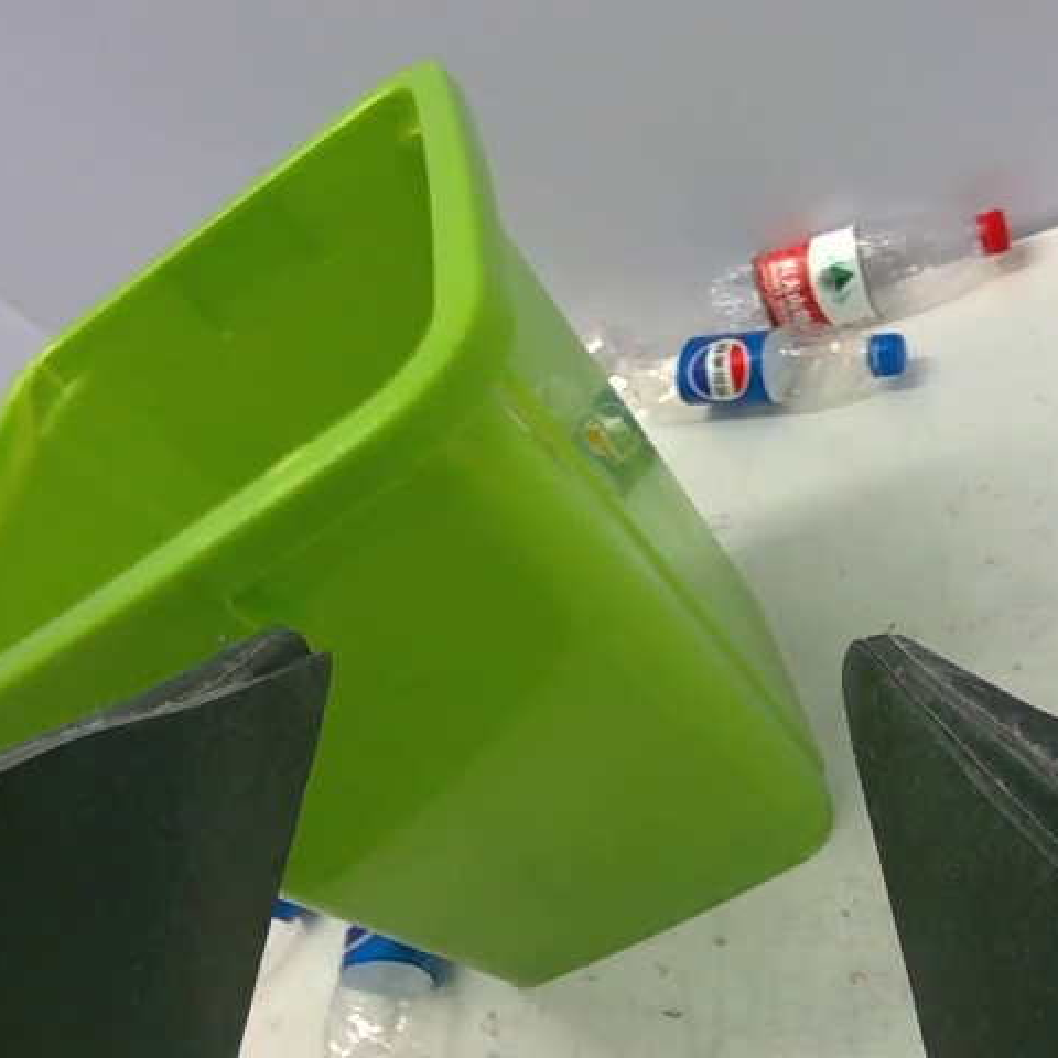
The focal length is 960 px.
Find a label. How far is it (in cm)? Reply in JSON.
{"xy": [810, 276], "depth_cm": 73.0}
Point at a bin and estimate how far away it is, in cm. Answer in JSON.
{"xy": [316, 446], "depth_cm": 26.7}
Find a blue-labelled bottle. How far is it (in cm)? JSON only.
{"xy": [382, 1012], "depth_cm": 58.1}
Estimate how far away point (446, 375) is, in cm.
25.9
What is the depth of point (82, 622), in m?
0.280
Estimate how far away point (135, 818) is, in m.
0.090
